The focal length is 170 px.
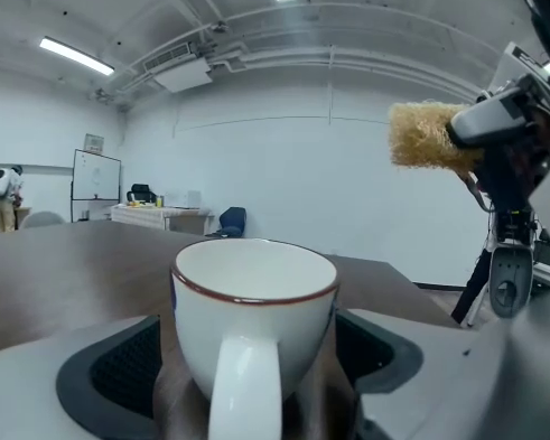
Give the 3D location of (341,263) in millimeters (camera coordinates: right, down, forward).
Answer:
(152, 97, 373)

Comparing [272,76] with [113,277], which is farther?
[272,76]

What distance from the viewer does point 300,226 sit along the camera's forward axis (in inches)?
87.18

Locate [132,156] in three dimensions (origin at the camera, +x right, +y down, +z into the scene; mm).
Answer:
(-2937, -1426, 2729)

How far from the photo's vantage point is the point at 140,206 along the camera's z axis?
166.2 centimetres

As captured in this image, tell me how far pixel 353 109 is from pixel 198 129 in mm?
2307

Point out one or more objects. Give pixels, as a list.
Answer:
- cup (253, 328)

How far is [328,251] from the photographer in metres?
2.168

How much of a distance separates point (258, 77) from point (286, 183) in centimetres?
174.8

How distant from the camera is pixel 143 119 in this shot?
8.678 feet

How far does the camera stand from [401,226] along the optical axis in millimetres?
1988

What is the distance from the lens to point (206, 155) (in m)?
2.407

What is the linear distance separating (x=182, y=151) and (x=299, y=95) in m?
2.029

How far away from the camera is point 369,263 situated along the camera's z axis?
38.6 centimetres

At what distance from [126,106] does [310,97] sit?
13.145 feet

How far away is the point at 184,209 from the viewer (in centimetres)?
188.4

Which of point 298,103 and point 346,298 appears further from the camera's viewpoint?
point 298,103

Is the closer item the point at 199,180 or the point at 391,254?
the point at 391,254
